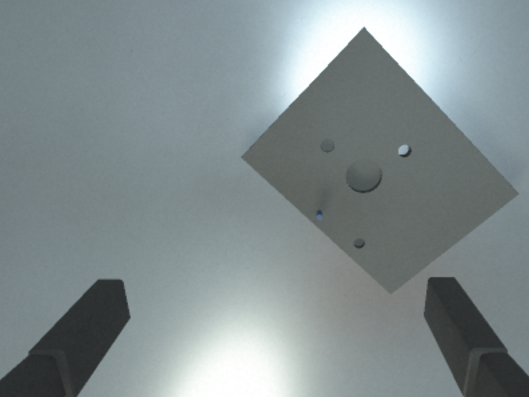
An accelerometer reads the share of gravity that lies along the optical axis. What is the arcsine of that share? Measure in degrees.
68

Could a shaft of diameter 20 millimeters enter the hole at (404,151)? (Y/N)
N

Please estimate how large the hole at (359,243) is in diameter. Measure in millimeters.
10

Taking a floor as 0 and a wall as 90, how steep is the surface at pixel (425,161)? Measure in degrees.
0

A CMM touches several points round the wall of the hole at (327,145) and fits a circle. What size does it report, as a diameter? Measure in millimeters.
11

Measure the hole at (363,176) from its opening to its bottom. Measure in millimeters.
6

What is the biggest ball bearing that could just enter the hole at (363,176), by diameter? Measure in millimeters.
29

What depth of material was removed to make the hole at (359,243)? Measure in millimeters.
5

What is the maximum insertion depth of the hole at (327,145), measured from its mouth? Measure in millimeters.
3

